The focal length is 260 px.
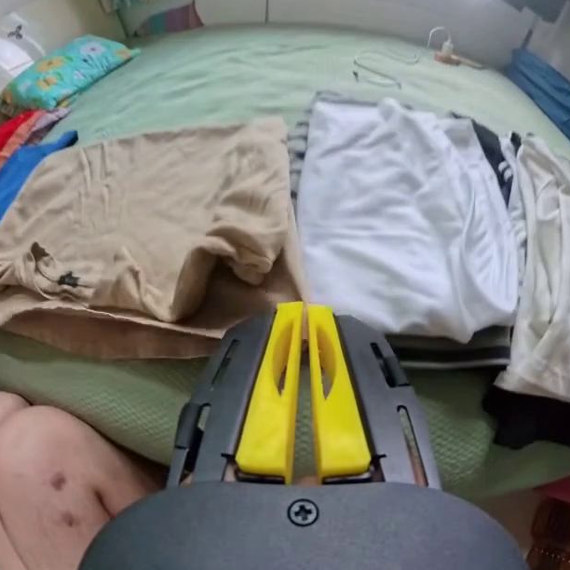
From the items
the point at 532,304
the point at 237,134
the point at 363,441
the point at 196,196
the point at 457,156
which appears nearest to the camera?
the point at 363,441

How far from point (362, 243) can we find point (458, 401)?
152 mm

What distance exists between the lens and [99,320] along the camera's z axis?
22.4 centimetres

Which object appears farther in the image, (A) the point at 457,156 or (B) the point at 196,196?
(B) the point at 196,196

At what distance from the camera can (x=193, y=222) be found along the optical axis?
0.278 m

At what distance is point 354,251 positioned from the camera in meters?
0.195

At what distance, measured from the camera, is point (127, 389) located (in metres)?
0.199

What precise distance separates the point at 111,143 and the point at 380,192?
17.34 inches

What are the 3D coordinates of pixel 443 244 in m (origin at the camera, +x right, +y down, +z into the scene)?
(0.126, -0.035, 0.184)

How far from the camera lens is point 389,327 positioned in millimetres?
165

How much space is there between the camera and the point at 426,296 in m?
0.160

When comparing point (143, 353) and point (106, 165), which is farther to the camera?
point (106, 165)

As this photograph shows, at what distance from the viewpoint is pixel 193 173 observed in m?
0.312

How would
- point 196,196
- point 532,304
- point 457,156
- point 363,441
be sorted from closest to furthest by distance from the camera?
1. point 363,441
2. point 532,304
3. point 457,156
4. point 196,196

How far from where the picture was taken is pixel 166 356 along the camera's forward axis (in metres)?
0.207

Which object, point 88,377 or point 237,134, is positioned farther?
point 237,134

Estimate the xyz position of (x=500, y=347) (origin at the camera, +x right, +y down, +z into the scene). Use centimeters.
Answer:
(15.6, 4.2, 14.3)

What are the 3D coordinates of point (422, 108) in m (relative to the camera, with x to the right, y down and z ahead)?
(0.243, -0.338, 0.383)

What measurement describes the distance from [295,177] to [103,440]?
1.046ft

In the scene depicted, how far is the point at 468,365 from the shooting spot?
0.488ft

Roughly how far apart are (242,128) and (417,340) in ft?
1.174

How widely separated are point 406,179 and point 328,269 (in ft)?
0.391

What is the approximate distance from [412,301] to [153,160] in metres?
0.370
